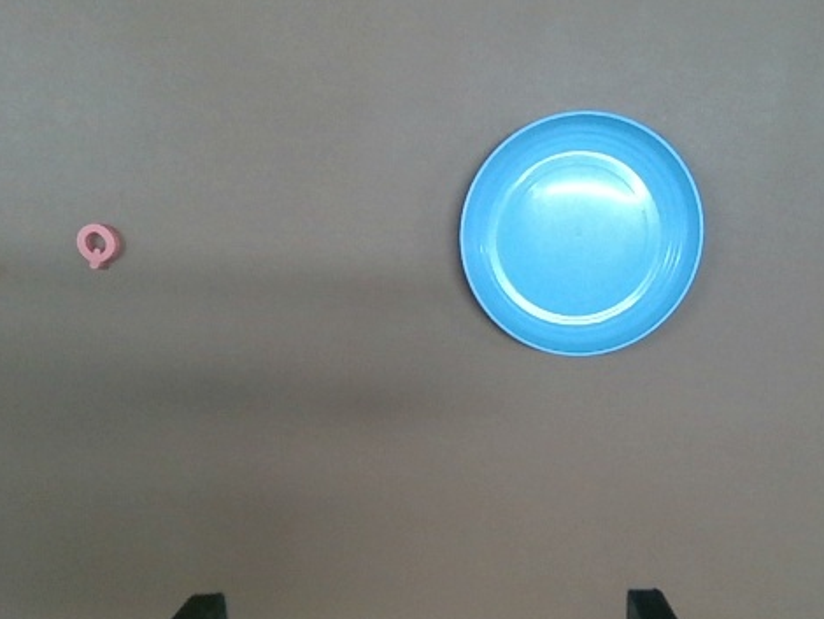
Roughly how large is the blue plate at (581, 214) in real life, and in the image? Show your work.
Actual size ≈ 19.6 cm
Edge pixels: (582, 113), (582, 355)
Size in the image = 355 - 113 = 242 px
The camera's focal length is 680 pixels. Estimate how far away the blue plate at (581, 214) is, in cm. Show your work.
Distance = focal length · actual size / size in the image = 680 · 19.6 / 242 = 55.1 cm
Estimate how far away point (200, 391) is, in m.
0.61
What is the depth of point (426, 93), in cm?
55.0
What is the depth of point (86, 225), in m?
0.58
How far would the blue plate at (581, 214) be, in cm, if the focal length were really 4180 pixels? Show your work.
Distance = focal length · actual size / size in the image = 4180 · 19.6 / 242 = 338.5 cm
